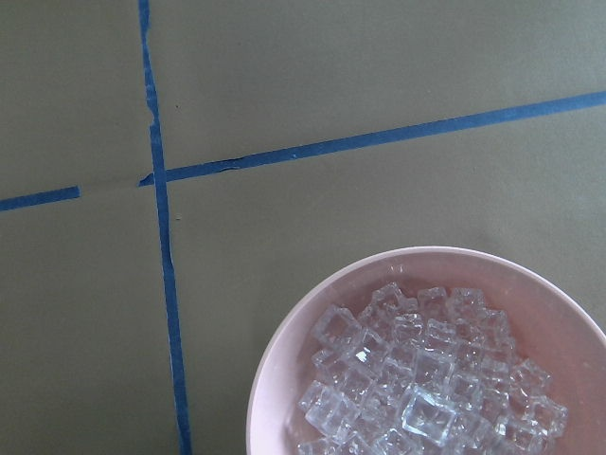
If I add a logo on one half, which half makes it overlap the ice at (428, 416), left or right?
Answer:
right
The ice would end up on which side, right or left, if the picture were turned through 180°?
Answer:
left
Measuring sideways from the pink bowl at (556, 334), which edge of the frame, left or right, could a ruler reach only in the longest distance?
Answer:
left
